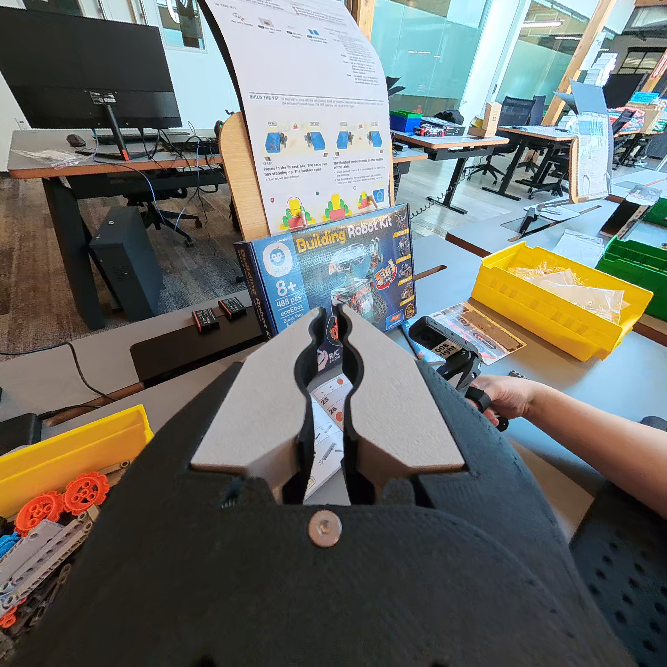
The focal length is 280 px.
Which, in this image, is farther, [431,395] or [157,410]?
[157,410]

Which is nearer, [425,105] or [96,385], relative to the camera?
[96,385]

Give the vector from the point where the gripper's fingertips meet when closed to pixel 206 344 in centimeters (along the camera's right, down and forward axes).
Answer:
(-23.7, 3.5, 37.0)

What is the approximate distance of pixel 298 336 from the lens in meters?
0.109

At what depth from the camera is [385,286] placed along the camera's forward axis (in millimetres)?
520

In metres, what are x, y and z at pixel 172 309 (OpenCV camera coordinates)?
(-0.960, -0.144, 1.664)

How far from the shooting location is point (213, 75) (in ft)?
11.242

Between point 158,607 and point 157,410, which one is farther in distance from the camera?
point 157,410

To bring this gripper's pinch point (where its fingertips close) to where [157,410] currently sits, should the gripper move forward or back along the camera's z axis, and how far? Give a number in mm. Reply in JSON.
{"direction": "forward", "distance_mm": 266}

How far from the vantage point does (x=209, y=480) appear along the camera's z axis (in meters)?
0.062

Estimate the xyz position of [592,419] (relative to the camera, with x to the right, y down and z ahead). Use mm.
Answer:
(336, 112, 362)

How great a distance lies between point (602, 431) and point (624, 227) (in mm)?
1147

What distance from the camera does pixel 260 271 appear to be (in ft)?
1.212

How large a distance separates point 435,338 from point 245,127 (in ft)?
1.341

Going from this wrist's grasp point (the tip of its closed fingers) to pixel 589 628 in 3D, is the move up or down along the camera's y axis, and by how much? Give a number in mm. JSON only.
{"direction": "down", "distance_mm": 59}

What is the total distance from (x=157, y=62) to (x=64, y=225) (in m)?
0.785

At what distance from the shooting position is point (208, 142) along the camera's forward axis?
4.536ft

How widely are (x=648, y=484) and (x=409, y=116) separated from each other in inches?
114.23

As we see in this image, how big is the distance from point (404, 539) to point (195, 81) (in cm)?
481.3

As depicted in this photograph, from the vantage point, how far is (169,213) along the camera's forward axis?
2256 mm

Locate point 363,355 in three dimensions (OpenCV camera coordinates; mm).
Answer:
(11, 8, 98)

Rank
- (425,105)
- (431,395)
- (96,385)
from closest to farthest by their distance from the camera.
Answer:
(431,395) < (96,385) < (425,105)

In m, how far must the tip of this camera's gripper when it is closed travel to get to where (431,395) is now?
0.083

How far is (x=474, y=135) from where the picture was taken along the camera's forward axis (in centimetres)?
273.0

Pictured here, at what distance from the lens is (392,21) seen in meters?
3.799

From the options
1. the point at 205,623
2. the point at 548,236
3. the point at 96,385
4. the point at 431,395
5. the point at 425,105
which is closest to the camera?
the point at 205,623
